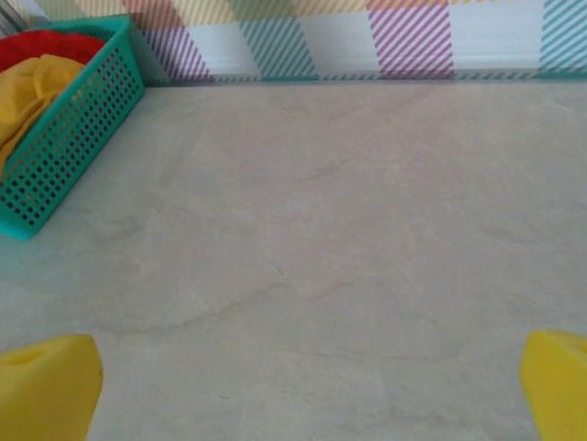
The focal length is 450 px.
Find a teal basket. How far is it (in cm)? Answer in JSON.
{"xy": [57, 150], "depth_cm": 55.4}
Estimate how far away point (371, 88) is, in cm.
52.9
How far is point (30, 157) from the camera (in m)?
0.518
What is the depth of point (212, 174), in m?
0.526
